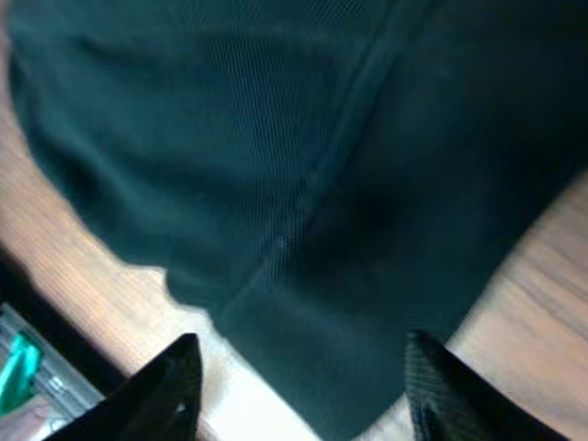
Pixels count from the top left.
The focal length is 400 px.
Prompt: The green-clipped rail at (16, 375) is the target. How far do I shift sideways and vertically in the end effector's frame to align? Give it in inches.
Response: left by 8.1in, down by 5.9in

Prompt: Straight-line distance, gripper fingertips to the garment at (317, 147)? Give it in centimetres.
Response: 9.3cm

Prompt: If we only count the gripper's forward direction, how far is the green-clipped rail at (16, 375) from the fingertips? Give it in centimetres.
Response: 13.8cm

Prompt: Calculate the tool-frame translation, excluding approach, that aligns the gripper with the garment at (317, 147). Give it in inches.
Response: right by 0.2in, up by 1.2in

